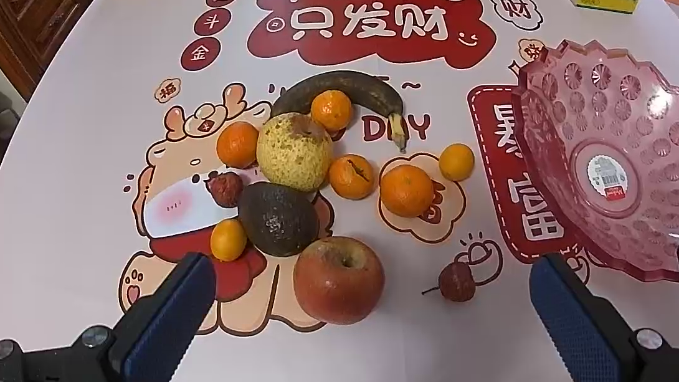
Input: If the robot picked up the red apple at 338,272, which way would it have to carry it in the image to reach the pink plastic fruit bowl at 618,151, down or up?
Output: Up.
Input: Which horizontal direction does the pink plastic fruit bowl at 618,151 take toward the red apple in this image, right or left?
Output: Left.
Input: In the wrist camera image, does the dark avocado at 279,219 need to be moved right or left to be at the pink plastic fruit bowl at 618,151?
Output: Right.
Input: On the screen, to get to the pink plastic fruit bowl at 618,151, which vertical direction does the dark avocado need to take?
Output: Up.
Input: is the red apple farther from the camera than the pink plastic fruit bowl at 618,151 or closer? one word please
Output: Closer.
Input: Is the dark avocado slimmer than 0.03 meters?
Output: No.
